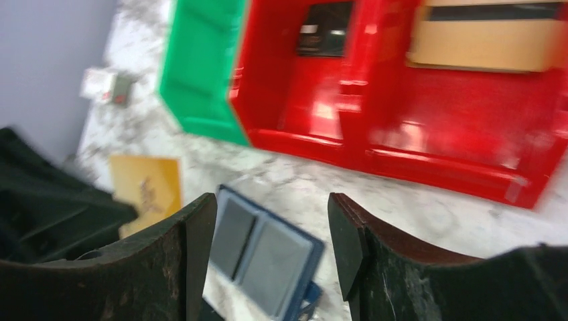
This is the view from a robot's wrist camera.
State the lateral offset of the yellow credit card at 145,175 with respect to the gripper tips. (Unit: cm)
left: 9.9

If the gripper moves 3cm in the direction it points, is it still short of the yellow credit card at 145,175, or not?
yes

